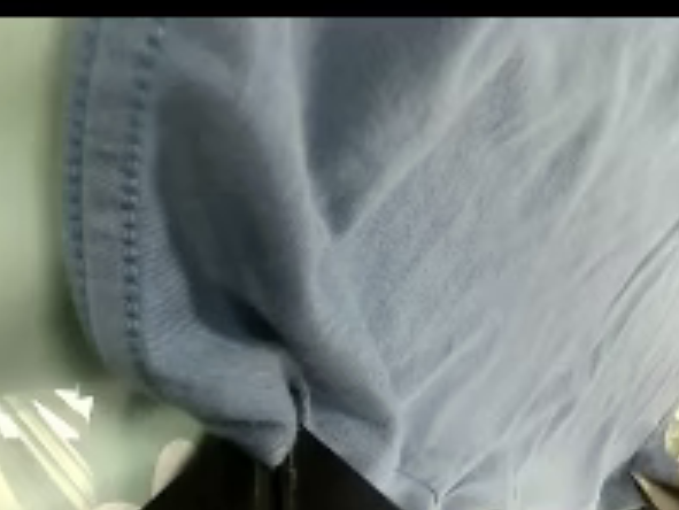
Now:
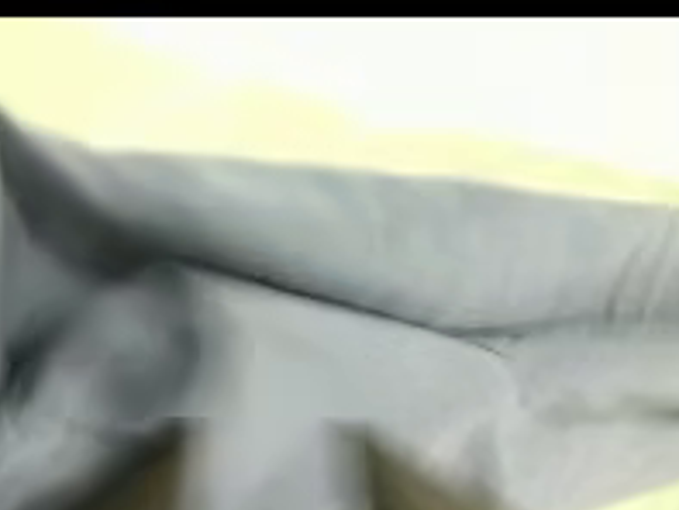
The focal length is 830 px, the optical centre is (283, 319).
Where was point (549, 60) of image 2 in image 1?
out of view
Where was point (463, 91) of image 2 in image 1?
out of view
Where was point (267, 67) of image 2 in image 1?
out of view
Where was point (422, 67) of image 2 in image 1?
out of view
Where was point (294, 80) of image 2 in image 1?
out of view
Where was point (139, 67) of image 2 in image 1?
out of view
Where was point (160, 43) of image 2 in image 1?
out of view
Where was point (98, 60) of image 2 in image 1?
out of view
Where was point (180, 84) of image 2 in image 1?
out of view
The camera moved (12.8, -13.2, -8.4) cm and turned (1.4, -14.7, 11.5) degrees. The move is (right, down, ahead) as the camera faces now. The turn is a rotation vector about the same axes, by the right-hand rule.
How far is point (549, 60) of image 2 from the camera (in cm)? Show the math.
Match in image 1: out of view, so can't triangulate
Depth ≈ 28.4 cm
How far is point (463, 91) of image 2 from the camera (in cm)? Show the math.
Match in image 1: out of view, so can't triangulate
Depth ≈ 26.4 cm
